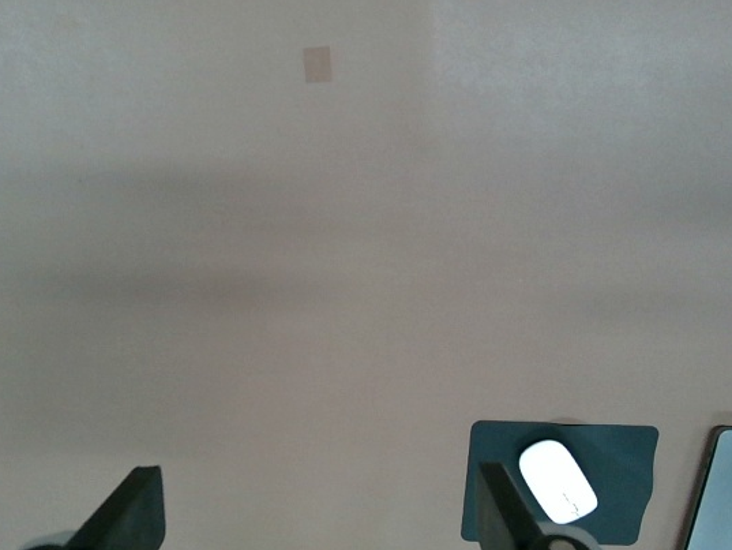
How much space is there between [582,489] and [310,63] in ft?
1.689

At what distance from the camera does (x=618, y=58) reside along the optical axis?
0.467m

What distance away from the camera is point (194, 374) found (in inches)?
21.89

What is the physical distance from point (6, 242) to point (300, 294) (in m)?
0.298

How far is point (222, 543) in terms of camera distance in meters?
0.621

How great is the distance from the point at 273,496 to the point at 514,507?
0.537 meters

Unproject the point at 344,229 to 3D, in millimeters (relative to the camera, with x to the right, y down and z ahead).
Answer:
(-21, -44, 512)

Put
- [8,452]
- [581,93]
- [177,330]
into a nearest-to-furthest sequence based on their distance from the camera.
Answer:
[581,93], [177,330], [8,452]

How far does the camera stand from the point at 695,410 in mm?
567

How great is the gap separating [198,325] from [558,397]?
38.5 centimetres

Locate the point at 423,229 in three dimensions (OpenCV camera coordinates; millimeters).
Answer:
(55, -43, 512)

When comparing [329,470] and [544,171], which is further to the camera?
[329,470]

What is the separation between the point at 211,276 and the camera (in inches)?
20.66

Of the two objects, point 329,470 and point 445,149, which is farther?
point 329,470

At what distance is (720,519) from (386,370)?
0.419 metres

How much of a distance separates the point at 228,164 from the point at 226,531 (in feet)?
1.392

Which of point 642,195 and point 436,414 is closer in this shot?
point 642,195

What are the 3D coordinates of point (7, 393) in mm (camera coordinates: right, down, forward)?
(-390, 129, 563)

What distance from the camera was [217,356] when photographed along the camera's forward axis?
55.0 cm

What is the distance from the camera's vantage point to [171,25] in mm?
459

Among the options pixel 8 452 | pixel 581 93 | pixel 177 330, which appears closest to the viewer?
pixel 581 93

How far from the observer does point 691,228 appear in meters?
0.511

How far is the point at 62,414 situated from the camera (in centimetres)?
57.0
